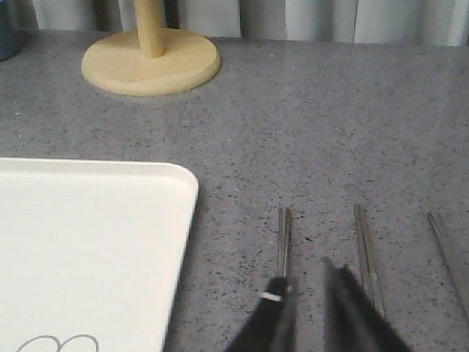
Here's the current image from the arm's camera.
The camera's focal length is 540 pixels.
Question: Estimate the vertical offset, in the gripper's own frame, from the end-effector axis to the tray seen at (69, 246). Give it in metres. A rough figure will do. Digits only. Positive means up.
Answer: -0.12

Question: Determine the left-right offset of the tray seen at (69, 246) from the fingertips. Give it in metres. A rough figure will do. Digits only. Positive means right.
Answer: -0.17

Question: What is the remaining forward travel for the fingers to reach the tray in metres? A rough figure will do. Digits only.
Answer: 0.24

